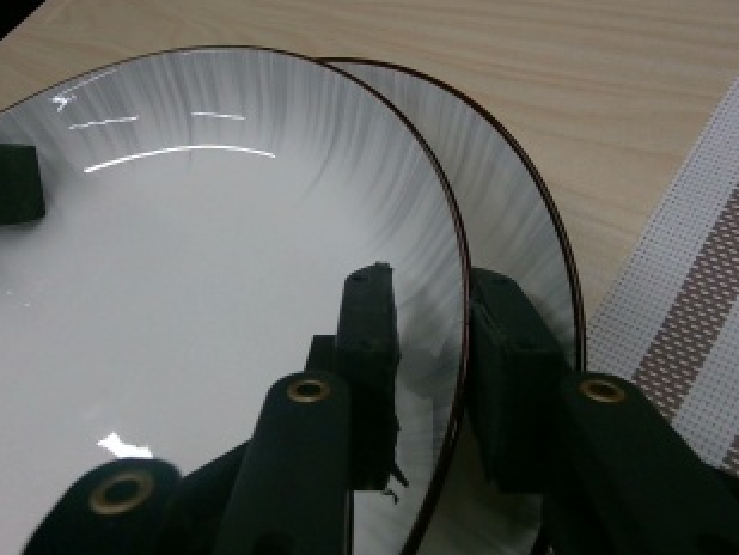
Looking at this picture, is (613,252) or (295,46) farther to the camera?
(295,46)

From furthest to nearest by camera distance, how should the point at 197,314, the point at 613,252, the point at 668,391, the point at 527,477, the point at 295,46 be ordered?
the point at 295,46, the point at 197,314, the point at 613,252, the point at 668,391, the point at 527,477

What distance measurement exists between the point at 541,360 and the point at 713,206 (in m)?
0.095

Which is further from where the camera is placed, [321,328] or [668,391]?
[321,328]

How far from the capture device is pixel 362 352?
7.3 cm

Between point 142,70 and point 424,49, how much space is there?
0.350ft

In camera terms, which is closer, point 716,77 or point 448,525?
point 448,525

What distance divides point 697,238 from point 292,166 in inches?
4.63

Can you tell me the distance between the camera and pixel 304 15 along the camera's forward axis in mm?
255

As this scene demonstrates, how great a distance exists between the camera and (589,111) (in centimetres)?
16.3

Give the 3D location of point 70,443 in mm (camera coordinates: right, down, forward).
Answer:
(-90, 50, 158)

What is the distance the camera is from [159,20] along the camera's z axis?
314 mm

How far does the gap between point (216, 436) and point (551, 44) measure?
0.559ft

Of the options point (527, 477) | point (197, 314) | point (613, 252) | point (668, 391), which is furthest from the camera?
point (197, 314)

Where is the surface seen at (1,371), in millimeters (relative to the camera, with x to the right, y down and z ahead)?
(-122, 31, 173)

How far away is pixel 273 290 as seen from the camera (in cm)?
15.9

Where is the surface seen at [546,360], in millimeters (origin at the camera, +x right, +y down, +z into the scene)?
(25, 12, 72)

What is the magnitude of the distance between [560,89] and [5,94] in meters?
0.337

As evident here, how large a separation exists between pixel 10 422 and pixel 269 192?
0.110 metres

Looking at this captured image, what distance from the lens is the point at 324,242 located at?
15.7 cm

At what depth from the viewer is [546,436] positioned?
74 mm

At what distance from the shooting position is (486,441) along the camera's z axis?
0.263 ft

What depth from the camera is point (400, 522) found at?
97 millimetres
